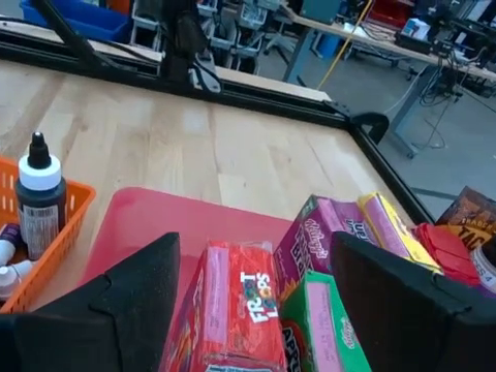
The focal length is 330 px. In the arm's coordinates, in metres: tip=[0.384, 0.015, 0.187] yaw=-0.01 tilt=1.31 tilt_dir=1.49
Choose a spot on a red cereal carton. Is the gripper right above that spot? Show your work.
Red cereal carton: at (225, 331)
Going straight down, the gripper lands at: (208, 349)
Gap right in the picture ≈ 0.008 m
Gap up in the picture ≈ 0.009 m
Picture right, in the arm's axes = (cos(yaw), sin(yaw)) = (cos(-0.01), sin(-0.01)) = (1.000, -0.010)
Picture up, in the arm's axes = (-sin(yaw), cos(yaw)) = (0.010, 1.000)
Move = gap right * picture right + gap up * picture up = 0.008 * (1.000, -0.010) + 0.009 * (0.010, 1.000) = (0.008, 0.009) m
Target = tip + move = (0.384, 0.015) + (0.008, 0.009) = (0.392, 0.024) m
Distance to move = sqrt(0.008^2 + 0.009^2) = 0.012 m
Lined up (within 0.02 m)? 0.012 < 0.02, so yes
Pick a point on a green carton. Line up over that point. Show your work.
Green carton: at (321, 346)
Going straight down, the gripper lands at: (208, 349)
Gap right in the picture ≈ 0.059 m
Gap up in the picture ≈ 0.010 m
Picture right, in the arm's axes = (cos(yaw), sin(yaw)) = (cos(-0.01), sin(-0.01)) = (1.000, -0.010)
Picture up, in the arm's axes = (-sin(yaw), cos(yaw)) = (0.010, 1.000)
Move = gap right * picture right + gap up * picture up = 0.059 * (1.000, -0.010) + 0.010 * (0.010, 1.000) = (0.059, 0.009) m
Target = tip + move = (0.384, 0.015) + (0.059, 0.009) = (0.443, 0.024) m
Distance to move = sqrt(0.059^2 + 0.009^2) = 0.060 m
Lined up before the move (within 0.02 m)? 0.060 >= 0.02, so no
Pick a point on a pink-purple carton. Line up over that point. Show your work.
Pink-purple carton: at (327, 216)
Going straight down, the gripper lands at: (208, 349)
Gap right in the picture ≈ 0.084 m
Gap up in the picture ≈ 0.107 m
Picture right, in the arm's axes = (cos(yaw), sin(yaw)) = (cos(-0.01), sin(-0.01)) = (1.000, -0.010)
Picture up, in the arm's axes = (-sin(yaw), cos(yaw)) = (0.010, 1.000)
Move = gap right * picture right + gap up * picture up = 0.084 * (1.000, -0.010) + 0.107 * (0.010, 1.000) = (0.085, 0.106) m
Target = tip + move = (0.384, 0.015) + (0.085, 0.106) = (0.469, 0.121) m
Distance to move = sqrt(0.085^2 + 0.106^2) = 0.136 m
Lined up before the move (within 0.02 m)? 0.136 >= 0.02, so no
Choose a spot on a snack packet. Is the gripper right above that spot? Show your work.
Snack packet: at (475, 217)
Going straight down, the gripper lands at: (208, 349)
Gap right in the picture ≈ 0.283 m
Gap up in the picture ≈ 0.184 m
Picture right, in the arm's axes = (cos(yaw), sin(yaw)) = (cos(-0.01), sin(-0.01)) = (1.000, -0.010)
Picture up, in the arm's axes = (-sin(yaw), cos(yaw)) = (0.010, 1.000)
Move = gap right * picture right + gap up * picture up = 0.283 * (1.000, -0.010) + 0.184 * (0.010, 1.000) = (0.285, 0.181) m
Target = tip + move = (0.384, 0.015) + (0.285, 0.181) = (0.669, 0.196) m
Distance to move = sqrt(0.285^2 + 0.181^2) = 0.338 m
Lined up (within 0.02 m)? 0.338 >= 0.02, so no
